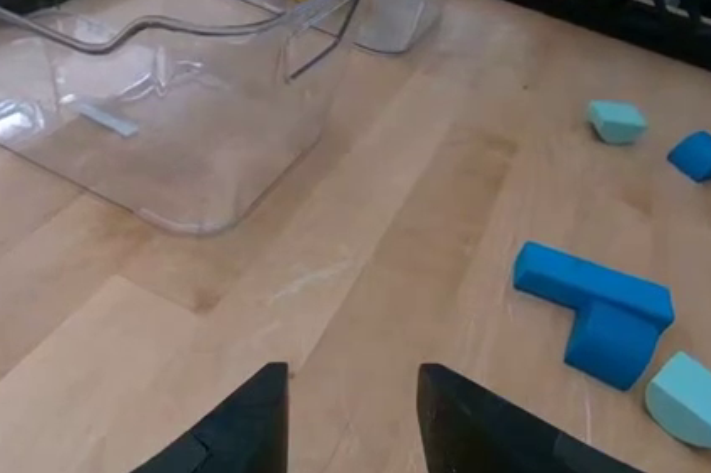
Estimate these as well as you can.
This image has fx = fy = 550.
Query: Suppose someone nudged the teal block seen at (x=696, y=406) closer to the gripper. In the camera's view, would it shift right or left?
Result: left
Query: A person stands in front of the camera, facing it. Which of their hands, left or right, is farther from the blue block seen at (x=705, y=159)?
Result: right
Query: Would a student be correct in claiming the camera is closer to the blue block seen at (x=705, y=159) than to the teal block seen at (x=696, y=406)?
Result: no
